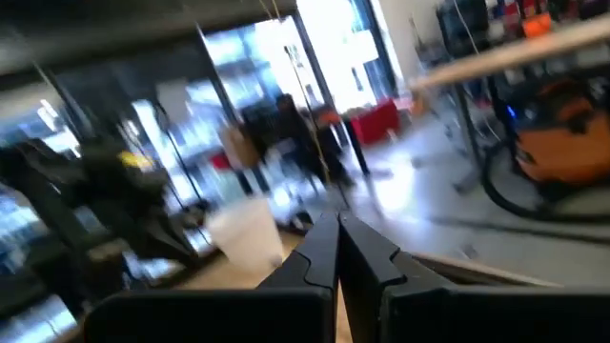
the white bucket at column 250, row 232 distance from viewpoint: 0.61m.
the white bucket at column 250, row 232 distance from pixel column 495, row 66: 1.80m.
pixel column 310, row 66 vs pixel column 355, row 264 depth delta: 4.30m.
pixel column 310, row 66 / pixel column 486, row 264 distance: 3.54m.
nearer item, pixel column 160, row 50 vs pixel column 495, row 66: Pixel column 495, row 66.
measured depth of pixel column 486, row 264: 1.61m.
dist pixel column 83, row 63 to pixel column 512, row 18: 4.23m.
